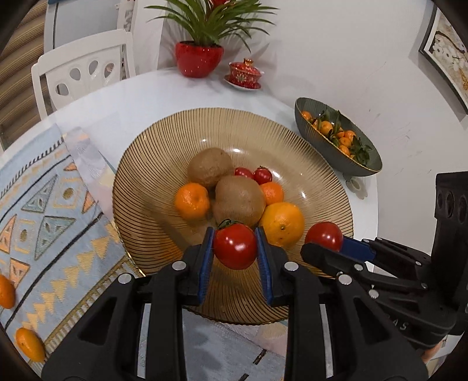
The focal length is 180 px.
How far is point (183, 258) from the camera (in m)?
0.088
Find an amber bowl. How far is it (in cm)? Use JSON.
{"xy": [163, 152], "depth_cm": 21.0}
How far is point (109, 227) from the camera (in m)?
0.162
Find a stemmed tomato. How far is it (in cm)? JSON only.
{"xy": [235, 245], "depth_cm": 10.0}
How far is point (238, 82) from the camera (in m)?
0.466
